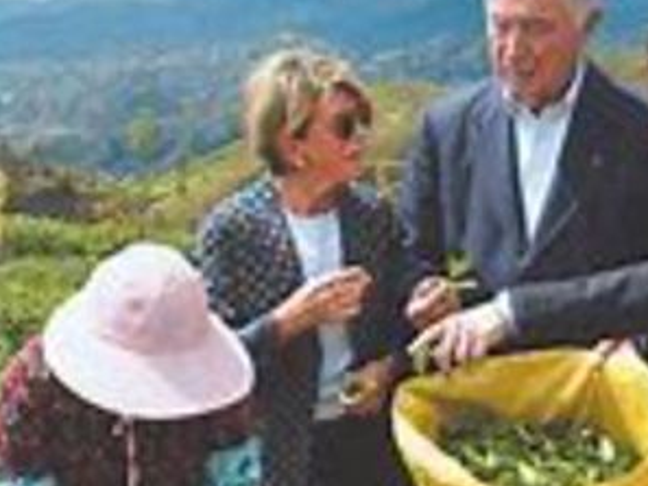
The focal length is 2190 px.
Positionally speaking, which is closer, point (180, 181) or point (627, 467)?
point (627, 467)

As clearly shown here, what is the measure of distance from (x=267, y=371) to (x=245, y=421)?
2.22 feet

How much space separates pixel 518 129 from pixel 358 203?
40 cm

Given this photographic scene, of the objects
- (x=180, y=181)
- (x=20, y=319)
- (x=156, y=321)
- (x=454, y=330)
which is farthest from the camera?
(x=180, y=181)

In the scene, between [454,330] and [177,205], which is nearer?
[454,330]

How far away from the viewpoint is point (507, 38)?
4649mm

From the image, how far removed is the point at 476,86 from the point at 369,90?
1.45 feet

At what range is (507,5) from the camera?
4588 millimetres

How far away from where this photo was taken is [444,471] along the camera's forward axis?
4.26 metres

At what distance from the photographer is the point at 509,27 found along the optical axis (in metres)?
4.63

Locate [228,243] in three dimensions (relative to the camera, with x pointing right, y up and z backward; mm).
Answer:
(-205, 0, -4681)

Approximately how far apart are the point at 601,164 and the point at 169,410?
1.46 m

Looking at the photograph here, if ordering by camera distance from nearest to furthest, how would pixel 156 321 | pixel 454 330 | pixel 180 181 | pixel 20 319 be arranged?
pixel 156 321 → pixel 454 330 → pixel 20 319 → pixel 180 181

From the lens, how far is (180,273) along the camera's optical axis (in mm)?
3883

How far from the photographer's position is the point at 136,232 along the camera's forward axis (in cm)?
2044

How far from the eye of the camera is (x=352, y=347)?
4.91 m

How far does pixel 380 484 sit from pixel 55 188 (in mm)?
31955

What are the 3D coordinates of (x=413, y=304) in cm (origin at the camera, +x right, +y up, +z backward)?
(19, -13, -477)

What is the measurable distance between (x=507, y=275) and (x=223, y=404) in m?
1.28

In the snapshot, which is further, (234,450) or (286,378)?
(286,378)

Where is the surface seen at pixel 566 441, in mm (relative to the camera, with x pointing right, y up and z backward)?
(517, -424, -4691)

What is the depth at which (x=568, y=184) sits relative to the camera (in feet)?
16.0

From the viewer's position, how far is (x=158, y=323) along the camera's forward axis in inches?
151
